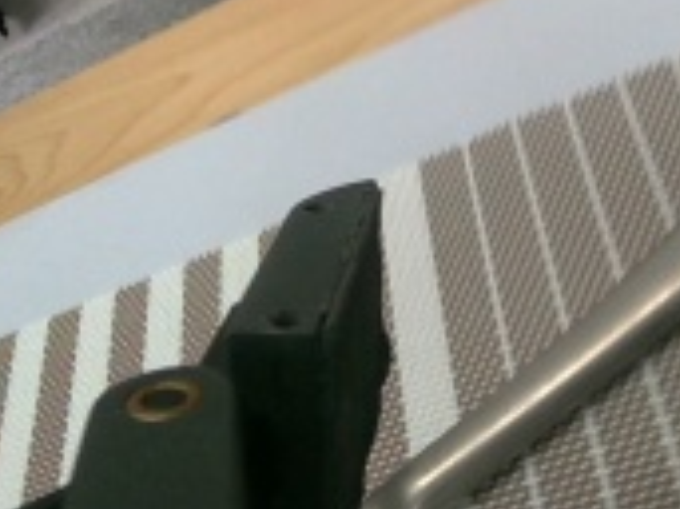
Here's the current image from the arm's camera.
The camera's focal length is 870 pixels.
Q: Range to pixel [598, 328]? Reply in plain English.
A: Pixel [598, 328] sits about 15.6cm away.
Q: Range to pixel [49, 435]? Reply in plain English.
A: Pixel [49, 435] sits about 22.8cm away.
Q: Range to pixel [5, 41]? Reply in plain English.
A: Pixel [5, 41] sits about 187.0cm away.
